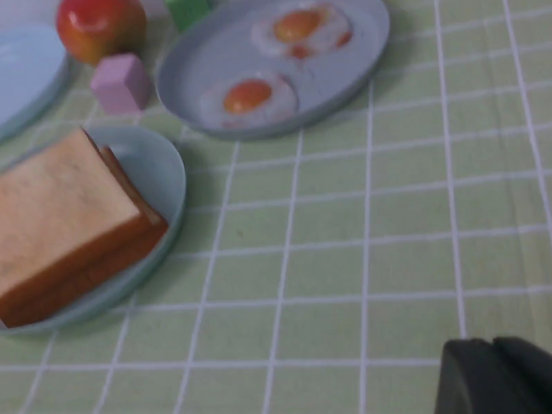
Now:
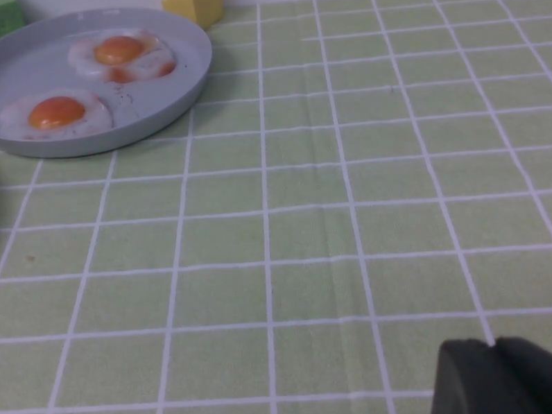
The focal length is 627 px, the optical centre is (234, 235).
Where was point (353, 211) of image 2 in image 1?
[542, 180]
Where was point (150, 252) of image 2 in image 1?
[343, 225]
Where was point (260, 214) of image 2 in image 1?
[445, 186]
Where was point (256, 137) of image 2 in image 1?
[438, 106]
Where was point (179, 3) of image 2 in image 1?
out of view
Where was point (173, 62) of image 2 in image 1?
[349, 31]
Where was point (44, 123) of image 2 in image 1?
[237, 107]
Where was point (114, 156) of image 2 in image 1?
[301, 133]
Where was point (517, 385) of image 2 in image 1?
on the gripper
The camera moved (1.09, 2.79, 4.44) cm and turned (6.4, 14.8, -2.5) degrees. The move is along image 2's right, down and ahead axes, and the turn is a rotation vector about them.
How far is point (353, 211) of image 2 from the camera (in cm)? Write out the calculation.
Match in image 1: (542, 180)
Lens distortion: small
Corrected for the turn = (542, 180) rotated by (-6.4, -14.8, 2.5) degrees = (360, 261)
Disparity in y = 261 − 211 = 50 px
Pixels from centre = 261 − 235 = 26 px
Depth = (focal length × move down − pixels from centre × move ahead) ÷ disparity = (627 × 2.79 − 26 × 4.44) ÷ 50 = (1749.33 − 115.44) ÷ 50 = 1633.89 ÷ 50 = 32.7 cm
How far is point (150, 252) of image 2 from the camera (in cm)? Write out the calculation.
Match in image 1: (343, 225)
Lens distortion: small
Corrected for the turn = (343, 225) rotated by (-6.4, -14.8, 2.5) degrees = (179, 297)
Disparity in y = 297 − 252 = 45 px
Pixels from centre = 297 − 235 = 62 px
Depth = (focal length × move down − pixels from centre × move ahead) ÷ disparity = (627 × 2.79 − 62 × 4.44) ÷ 45 = (1749.33 − 275.28) ÷ 45 = 1474.05 ÷ 45 = 32.8 cm
